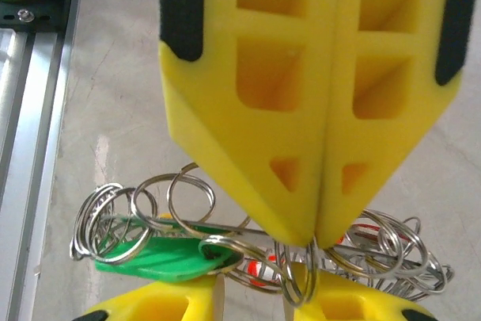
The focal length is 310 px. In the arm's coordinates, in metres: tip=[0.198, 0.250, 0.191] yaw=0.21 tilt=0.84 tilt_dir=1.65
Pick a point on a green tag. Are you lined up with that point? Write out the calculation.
Green tag: at (169, 259)
Where the gripper would land if it went straight down: (223, 281)
Gap right in the picture ≈ -0.025 m
Gap up in the picture ≈ 0.004 m
Picture right, in the arm's axes = (cos(yaw), sin(yaw)) = (cos(0.21), sin(0.21)) = (0.978, 0.208)
Picture up, in the arm's axes = (-sin(yaw), cos(yaw)) = (-0.208, 0.978)
Move = gap right · picture right + gap up · picture up = -0.025 · (0.978, 0.208) + 0.004 · (-0.208, 0.978) = (-0.025, -0.001) m
New position = tip + move = (0.198, 0.250) + (-0.025, -0.001) = (0.173, 0.249) m
Length of the move = √((-0.025)² + (-0.001)²) = 0.025 m
Lined up (within 0.02 m)? 0.025 ≥ 0.02, so no
